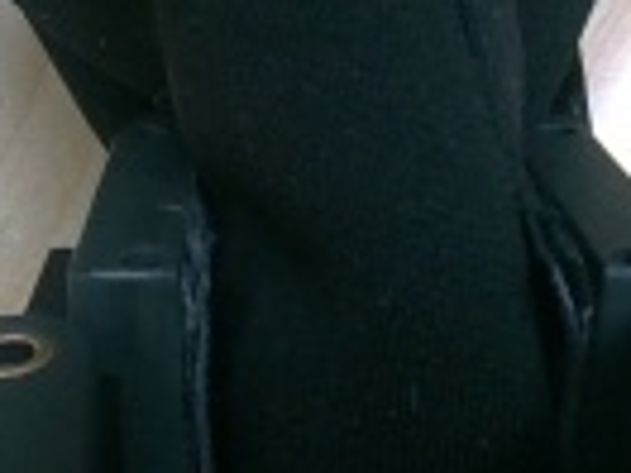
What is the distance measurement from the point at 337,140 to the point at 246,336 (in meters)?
0.018

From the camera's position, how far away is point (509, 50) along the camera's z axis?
0.299 ft

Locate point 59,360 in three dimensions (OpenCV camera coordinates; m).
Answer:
(-0.019, 0.009, 0.075)

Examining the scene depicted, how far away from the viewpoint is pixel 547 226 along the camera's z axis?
8.9cm

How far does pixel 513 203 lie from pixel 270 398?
0.026 meters

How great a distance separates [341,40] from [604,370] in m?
0.034

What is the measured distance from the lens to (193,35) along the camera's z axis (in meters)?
0.085

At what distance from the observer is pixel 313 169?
0.277 feet

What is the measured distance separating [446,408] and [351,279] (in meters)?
0.013

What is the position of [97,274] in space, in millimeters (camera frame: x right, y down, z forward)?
(-17, 3, 79)

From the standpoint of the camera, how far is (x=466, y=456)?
0.084m

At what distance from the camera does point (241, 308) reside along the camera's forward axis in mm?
88

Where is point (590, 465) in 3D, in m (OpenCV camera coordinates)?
(0.023, 0.019, 0.087)

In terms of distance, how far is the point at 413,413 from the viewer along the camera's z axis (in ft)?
0.274

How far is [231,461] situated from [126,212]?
23mm

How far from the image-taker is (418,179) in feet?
0.276

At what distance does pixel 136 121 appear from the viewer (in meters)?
0.109
